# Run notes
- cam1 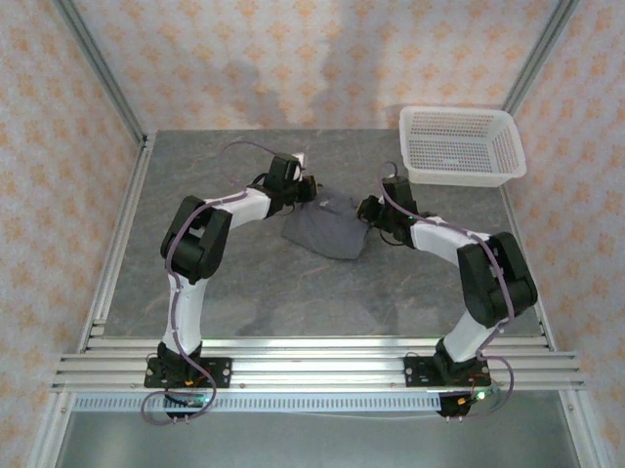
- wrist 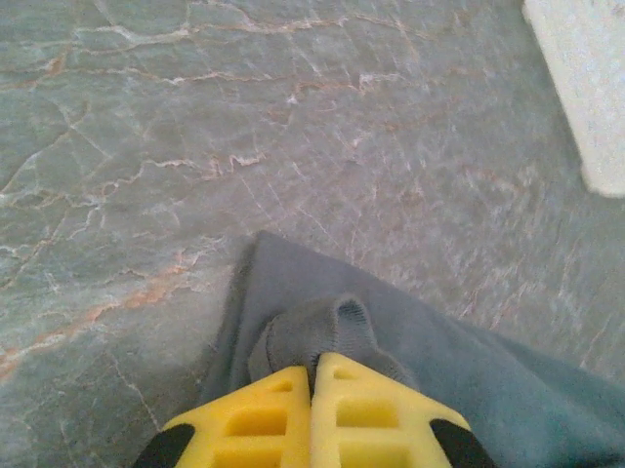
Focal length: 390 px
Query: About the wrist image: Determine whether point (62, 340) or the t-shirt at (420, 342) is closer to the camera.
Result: Point (62, 340).
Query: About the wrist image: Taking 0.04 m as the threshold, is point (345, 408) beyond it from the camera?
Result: Yes.
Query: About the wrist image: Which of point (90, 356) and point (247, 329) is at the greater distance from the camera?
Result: Point (247, 329).
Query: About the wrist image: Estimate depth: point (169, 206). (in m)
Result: 0.141 m.
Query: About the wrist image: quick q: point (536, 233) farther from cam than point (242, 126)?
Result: Yes.
